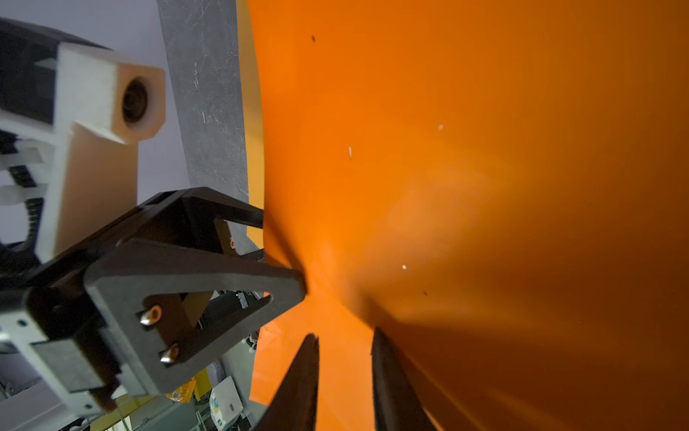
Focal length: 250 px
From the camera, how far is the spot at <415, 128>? 6.0 cm
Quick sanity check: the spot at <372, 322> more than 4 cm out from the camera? yep
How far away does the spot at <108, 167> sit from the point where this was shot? 11.3 cm
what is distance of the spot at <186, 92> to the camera 42.4 cm
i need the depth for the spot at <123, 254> 10.7 cm
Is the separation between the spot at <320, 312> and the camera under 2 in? nope
